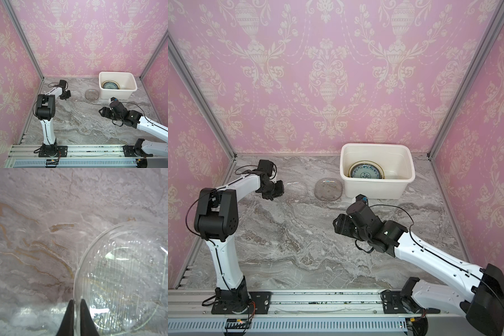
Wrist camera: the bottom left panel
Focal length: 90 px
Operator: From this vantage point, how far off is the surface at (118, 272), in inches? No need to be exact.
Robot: 5 in
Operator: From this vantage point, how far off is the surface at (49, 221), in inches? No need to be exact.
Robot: 3 in
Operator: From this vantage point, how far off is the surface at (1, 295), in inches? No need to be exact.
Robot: 3 in
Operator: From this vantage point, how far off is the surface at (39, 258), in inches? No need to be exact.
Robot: 3 in
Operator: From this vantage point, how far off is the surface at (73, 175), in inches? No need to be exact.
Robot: 3 in
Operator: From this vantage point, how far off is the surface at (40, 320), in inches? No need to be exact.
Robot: 4 in
